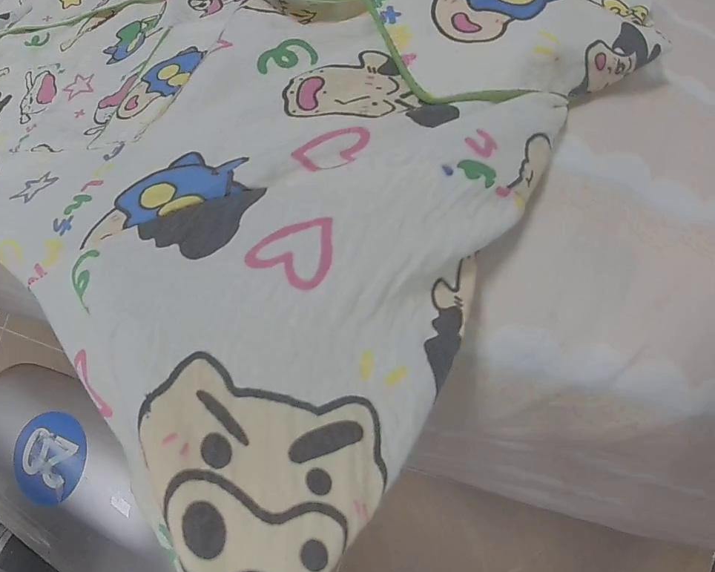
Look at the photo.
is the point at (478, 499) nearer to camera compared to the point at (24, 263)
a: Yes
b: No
b
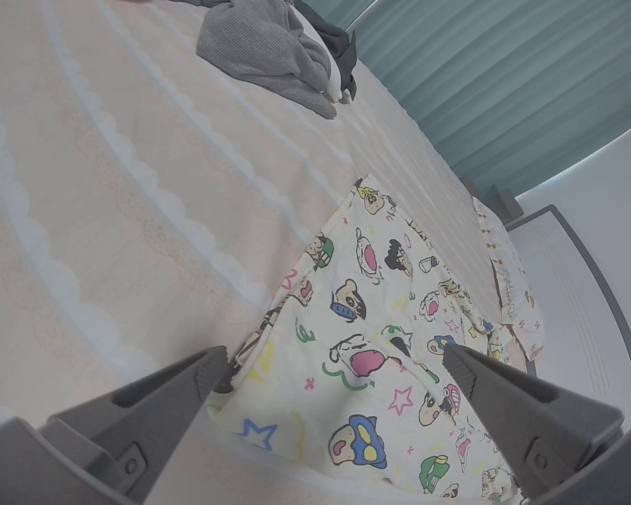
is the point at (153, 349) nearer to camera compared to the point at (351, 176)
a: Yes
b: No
a
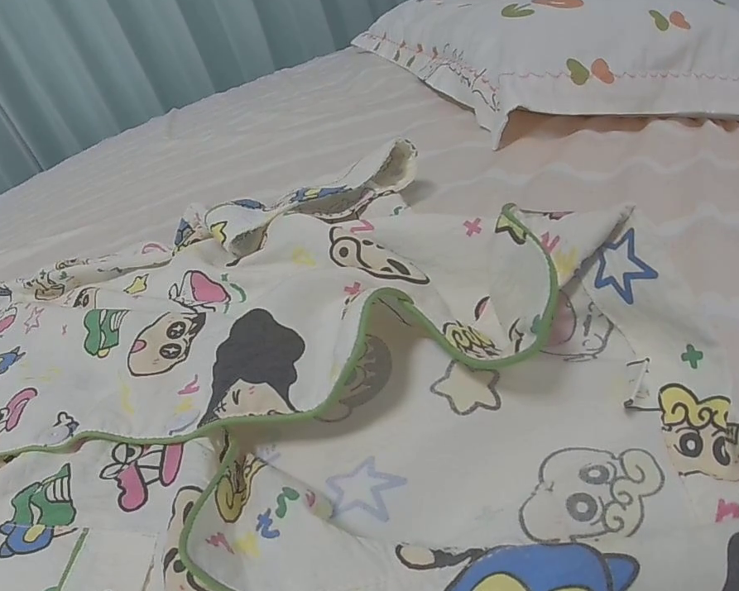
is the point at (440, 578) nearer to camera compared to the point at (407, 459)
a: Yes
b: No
a
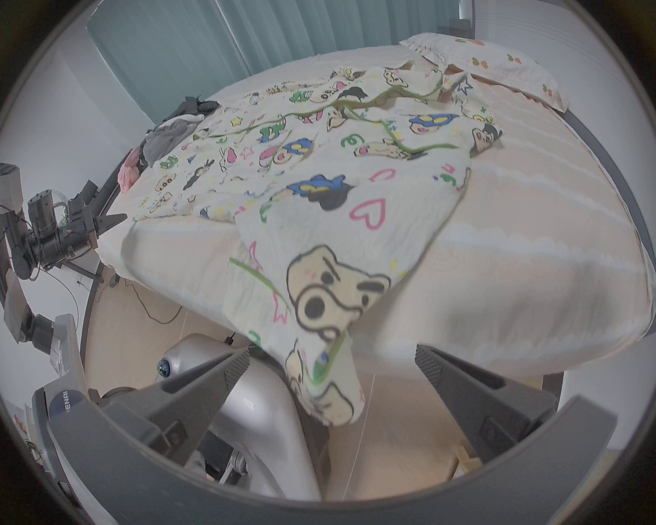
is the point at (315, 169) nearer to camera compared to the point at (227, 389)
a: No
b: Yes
a
